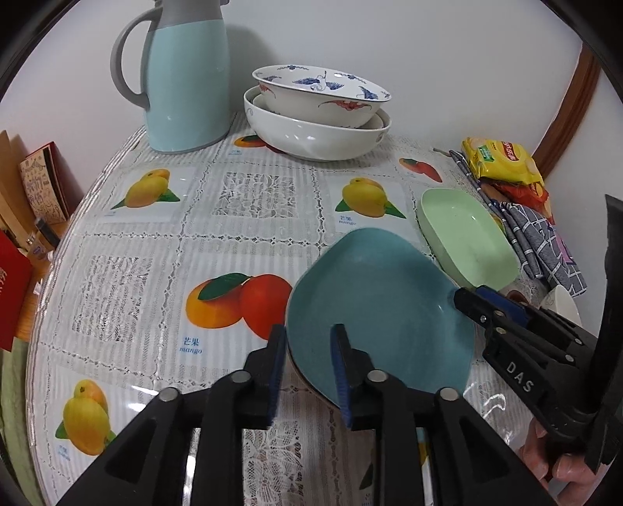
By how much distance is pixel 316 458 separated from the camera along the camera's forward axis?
0.12m

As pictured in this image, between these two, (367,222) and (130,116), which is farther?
(130,116)

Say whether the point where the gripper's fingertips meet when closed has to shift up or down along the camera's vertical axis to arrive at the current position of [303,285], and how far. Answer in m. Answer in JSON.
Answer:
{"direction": "up", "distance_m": 0.026}

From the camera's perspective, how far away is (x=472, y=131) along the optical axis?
0.38 metres

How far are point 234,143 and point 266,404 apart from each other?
1.030 feet

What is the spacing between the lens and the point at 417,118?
0.37m

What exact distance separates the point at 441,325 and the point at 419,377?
4.6 centimetres

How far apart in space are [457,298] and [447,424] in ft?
0.43

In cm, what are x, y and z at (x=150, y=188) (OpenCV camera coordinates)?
(-17.5, -9.2, 21.4)

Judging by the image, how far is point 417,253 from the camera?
18.0cm

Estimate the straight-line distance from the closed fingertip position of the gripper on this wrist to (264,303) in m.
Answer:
0.05

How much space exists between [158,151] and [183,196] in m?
0.12

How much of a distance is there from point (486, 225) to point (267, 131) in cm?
30.7

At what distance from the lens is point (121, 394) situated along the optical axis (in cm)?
11.5

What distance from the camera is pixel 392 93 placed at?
1.078ft

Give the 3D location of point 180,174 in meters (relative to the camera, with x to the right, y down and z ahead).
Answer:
(-0.146, -0.112, 0.232)

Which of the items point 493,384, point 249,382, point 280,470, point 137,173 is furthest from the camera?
point 137,173

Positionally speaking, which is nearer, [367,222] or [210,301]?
[210,301]

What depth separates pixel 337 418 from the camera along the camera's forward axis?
0.14m

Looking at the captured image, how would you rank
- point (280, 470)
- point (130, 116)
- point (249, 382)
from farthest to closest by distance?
point (130, 116) → point (280, 470) → point (249, 382)

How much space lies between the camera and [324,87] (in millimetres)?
296

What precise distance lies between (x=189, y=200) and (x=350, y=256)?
0.17 meters

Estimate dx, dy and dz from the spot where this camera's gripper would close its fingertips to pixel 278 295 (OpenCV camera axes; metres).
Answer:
(-0.022, -0.017, 0.049)

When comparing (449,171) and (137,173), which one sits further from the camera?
(449,171)

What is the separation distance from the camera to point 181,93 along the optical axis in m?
0.19

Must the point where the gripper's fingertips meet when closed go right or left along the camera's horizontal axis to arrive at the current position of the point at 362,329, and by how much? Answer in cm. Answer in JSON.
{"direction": "right", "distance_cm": 3.9}

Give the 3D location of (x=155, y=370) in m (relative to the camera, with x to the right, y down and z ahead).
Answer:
(-0.105, 0.069, 0.132)
